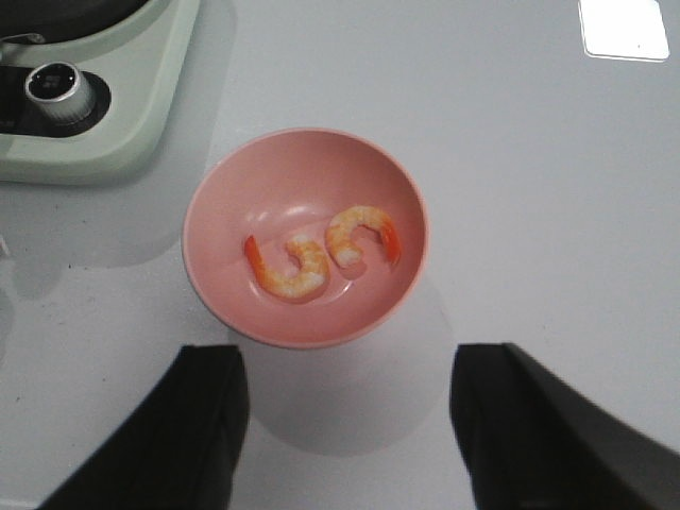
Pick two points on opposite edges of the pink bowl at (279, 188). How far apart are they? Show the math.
True span ≈ 13.1 cm
Edge pixels: (183, 238), (426, 238)
Span in the image = 426 - 183 = 243 px
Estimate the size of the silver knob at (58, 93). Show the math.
True span ≈ 3.2 cm
Edge pixels: (41, 111), (81, 71)
Span in the image = sqrt((81 - 41)^2 + (111 - 71)^2) = 57 px
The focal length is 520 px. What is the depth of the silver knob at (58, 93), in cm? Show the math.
Depth = focal length * true span / span in the image = 520 * 3.2 / 57 = 29.2 cm
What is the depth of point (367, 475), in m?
0.29
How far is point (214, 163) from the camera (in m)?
0.37
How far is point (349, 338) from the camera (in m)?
0.26
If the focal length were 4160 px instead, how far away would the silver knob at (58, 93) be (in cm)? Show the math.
Depth = focal length * true span / span in the image = 4160 * 3.2 / 57 = 233.5 cm
